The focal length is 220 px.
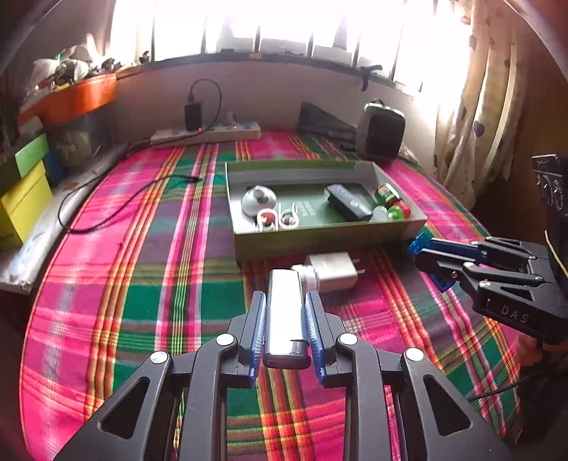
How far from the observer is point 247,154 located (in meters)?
0.384

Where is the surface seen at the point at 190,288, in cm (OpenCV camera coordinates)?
(-8.3, 4.2, 17.9)

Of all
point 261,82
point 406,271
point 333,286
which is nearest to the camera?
point 333,286

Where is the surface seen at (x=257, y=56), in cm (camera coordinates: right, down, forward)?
(-6.7, -47.3, 40.8)

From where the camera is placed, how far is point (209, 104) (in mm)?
468

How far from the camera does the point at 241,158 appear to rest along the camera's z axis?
36.7 centimetres

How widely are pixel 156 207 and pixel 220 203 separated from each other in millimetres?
89

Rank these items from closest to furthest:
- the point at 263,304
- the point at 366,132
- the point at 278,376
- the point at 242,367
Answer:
the point at 242,367 → the point at 263,304 → the point at 278,376 → the point at 366,132

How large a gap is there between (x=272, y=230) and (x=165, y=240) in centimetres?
12.3

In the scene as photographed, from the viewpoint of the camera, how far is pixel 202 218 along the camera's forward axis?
0.811 ft

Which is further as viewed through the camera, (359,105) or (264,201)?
(359,105)

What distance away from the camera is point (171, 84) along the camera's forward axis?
1.319 feet

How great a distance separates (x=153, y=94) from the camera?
401 millimetres

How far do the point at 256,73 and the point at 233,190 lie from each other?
39.2cm

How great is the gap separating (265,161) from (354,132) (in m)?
0.372

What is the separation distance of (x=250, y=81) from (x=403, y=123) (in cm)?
39.5

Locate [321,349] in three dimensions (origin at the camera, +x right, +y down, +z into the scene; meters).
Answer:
(0.014, 0.039, 0.071)

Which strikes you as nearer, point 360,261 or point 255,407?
point 255,407

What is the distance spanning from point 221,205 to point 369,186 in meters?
0.241

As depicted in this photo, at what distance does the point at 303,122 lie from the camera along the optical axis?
1.807 feet

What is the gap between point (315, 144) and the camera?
1.594 ft

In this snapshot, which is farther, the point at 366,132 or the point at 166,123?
the point at 166,123

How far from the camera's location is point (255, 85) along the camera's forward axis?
462mm
